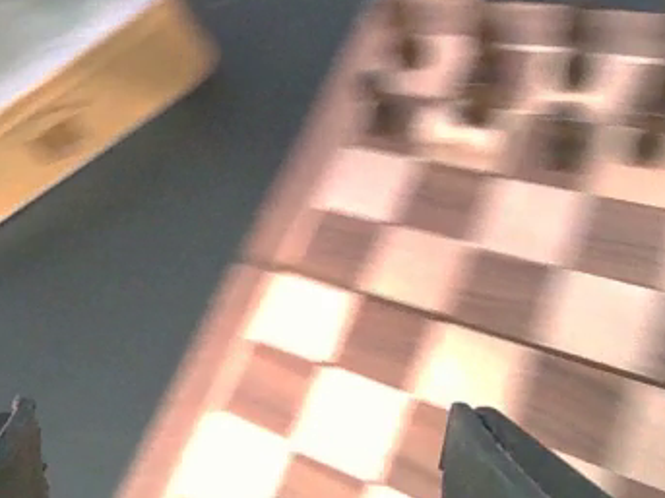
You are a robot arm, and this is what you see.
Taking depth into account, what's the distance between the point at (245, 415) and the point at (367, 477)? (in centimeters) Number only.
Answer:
4.7
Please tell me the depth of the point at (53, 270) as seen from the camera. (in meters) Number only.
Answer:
0.355
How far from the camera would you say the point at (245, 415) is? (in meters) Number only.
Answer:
0.268
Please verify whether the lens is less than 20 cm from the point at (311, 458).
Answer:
No.
